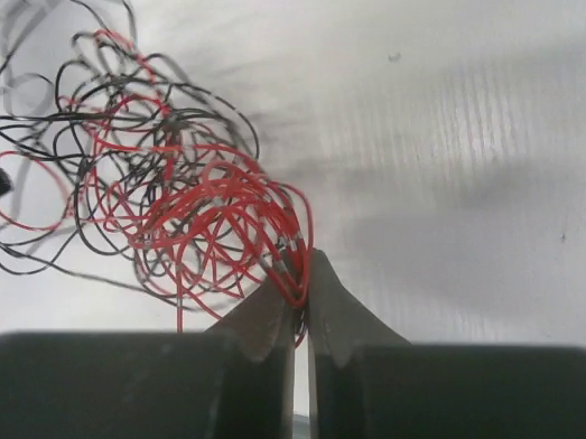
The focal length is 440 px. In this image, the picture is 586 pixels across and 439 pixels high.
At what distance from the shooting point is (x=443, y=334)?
0.610ft

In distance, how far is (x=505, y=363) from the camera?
3.2cm

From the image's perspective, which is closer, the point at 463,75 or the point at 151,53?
the point at 463,75

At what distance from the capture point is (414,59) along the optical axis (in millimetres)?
174

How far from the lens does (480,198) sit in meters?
0.169

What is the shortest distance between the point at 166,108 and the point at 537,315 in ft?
0.679

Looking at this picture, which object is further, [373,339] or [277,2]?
[277,2]

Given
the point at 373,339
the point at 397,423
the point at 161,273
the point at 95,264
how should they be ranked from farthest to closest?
the point at 95,264, the point at 161,273, the point at 373,339, the point at 397,423

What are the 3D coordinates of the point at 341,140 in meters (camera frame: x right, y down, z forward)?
(0.022, -0.036, 0.195)

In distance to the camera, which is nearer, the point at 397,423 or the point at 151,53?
the point at 397,423

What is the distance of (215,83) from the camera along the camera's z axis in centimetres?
22.6

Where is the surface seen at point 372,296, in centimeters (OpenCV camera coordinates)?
(3.7, 3.4, 20.0)

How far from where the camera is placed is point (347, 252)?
0.202 meters

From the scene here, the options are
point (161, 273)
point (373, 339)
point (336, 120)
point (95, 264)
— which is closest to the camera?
point (373, 339)

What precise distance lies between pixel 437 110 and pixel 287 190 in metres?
0.077

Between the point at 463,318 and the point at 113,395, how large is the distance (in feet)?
0.569

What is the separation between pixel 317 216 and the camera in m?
0.207

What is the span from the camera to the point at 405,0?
0.564 ft

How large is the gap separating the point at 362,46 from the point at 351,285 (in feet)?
0.348

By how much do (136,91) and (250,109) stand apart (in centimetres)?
8.1

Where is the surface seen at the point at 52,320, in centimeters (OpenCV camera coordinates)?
(-18.3, 7.7, 33.9)

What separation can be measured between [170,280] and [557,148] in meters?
0.211

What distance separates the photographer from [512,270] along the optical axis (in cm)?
16.8
